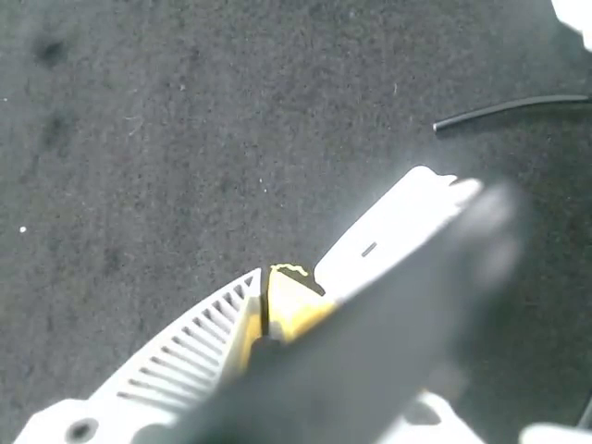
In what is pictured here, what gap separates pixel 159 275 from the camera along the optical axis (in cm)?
15.6

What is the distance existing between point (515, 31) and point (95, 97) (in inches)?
6.54

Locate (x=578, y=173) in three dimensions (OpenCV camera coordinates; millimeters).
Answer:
(100, -15, 145)

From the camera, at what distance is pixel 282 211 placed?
0.508 feet

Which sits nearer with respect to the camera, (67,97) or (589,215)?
(589,215)

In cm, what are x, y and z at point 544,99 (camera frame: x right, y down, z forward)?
(9.2, -4.2, 15.1)

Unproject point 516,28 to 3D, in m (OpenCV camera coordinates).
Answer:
(0.086, -0.070, 0.158)

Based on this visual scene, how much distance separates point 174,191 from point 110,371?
0.225 feet

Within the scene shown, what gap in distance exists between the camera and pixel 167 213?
160mm

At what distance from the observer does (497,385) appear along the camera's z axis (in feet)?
0.443

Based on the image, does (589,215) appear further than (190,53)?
No

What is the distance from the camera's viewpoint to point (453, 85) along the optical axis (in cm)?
15.6

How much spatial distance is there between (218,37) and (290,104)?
0.043 meters

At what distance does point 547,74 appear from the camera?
153mm

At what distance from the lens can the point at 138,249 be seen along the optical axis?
0.159m

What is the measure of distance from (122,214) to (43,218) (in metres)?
0.033

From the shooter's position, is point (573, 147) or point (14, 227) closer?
point (573, 147)

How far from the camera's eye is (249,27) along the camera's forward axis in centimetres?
17.2

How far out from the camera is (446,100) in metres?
0.155

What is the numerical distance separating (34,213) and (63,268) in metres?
0.027

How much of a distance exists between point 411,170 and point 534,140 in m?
0.044
